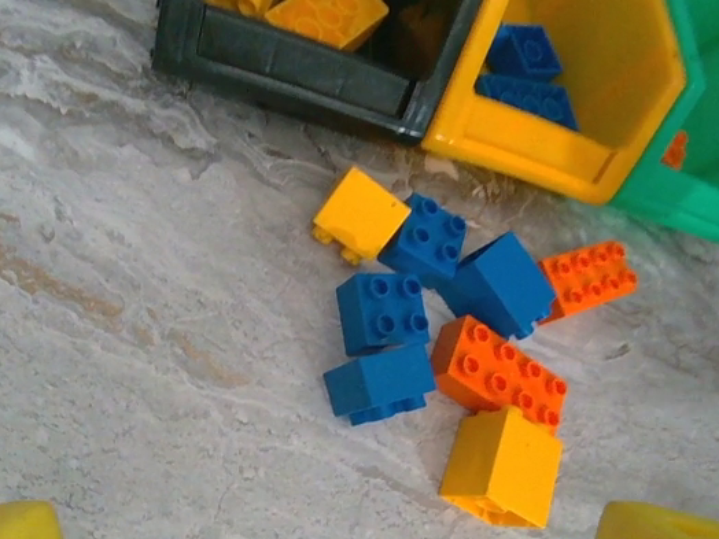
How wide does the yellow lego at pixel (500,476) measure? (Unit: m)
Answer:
0.042 m
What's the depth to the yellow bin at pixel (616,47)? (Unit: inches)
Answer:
11.4 in
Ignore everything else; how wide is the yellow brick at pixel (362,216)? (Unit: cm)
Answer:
3.1 cm
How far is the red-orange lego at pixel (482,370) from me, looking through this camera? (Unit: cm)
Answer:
23.8 cm
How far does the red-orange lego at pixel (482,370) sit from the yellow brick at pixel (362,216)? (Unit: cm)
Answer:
8.6 cm
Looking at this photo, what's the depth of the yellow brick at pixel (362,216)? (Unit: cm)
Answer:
22.7 cm
